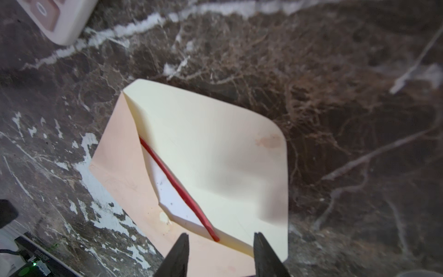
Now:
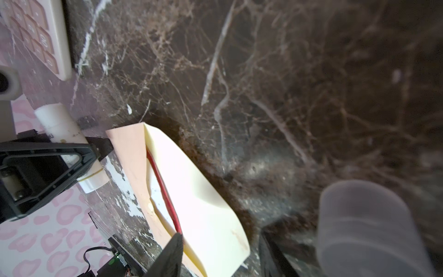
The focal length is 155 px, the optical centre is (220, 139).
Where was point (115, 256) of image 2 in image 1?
[31, 263]
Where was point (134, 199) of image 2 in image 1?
[120, 214]
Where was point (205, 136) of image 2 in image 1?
[305, 202]
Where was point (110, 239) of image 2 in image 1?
[19, 239]
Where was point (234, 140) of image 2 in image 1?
[341, 217]
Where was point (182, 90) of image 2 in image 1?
[304, 157]
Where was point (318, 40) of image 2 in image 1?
out of view
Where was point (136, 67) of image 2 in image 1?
[241, 103]
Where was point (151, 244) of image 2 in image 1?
[121, 259]
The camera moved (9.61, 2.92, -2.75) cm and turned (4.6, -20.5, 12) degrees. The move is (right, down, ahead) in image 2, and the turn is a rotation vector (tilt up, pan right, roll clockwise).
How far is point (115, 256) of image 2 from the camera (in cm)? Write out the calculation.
Same point in image 1: (31, 263)
Lens distortion: small, but non-square pixels can throw off triangulation
Depth ≈ 46.0 cm
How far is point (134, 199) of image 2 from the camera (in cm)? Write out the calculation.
Same point in image 1: (120, 214)
Lens distortion: small
With the camera's turn undone = (120, 214) rotated by (-4.6, 20.5, -12) degrees = (200, 231)
Disparity in x = 200 − 134 = 66 px
Pixels from centre = 200 − 220 = -20 px
Depth = (focal length × move right − pixels from centre × move ahead) ÷ disparity = (155 × 9.61 − (-20) × (-2.75)) ÷ 66 = (1489.55 − 55) ÷ 66 = 1434.55 ÷ 66 = 21.7 cm
